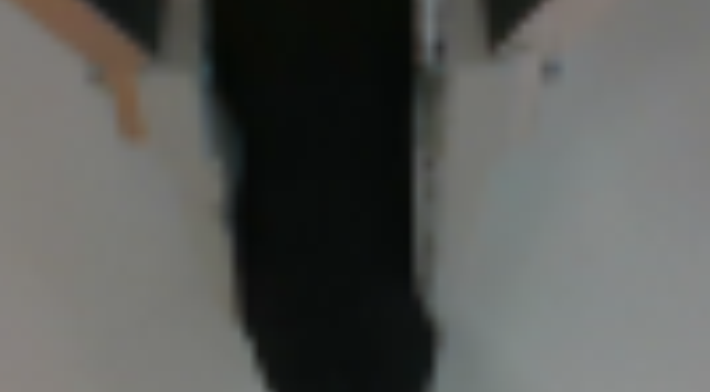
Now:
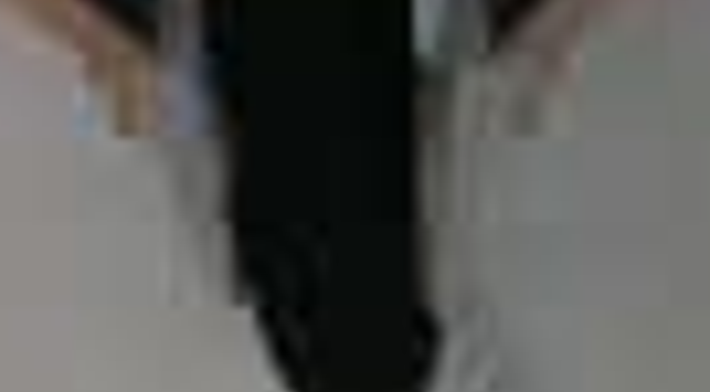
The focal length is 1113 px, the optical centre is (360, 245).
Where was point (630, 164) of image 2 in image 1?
[104, 218]
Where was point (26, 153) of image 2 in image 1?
out of view
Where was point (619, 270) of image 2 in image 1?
[120, 321]
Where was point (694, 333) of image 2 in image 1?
[207, 381]
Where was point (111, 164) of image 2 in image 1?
out of view
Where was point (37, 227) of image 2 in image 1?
out of view
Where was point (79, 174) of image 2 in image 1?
out of view
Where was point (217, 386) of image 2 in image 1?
out of view
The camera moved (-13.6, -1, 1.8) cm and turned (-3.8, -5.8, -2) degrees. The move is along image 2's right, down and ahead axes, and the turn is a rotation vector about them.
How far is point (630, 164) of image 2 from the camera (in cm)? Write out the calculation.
Same point in image 1: (104, 218)
Lens distortion: small
With the camera's turn undone = (104, 218) rotated by (3.8, 5.8, 2) degrees = (222, 138)
Shift in x = 222 - 630 = -408 px
Pixels from centre = 222 - 360 = -138 px
Depth = (focal length × move right - pixels from centre × move ahead) / shift = (1113 × (-13.6) - (-138) × 1.8) / (-408) = (-15136.8 - (-248.4)) / (-408) = -14888.4 / (-408) = 36.5 cm
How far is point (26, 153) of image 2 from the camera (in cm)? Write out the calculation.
Same point in image 1: out of view, so can't triangulate
Estimated depth ≈ 39.0 cm
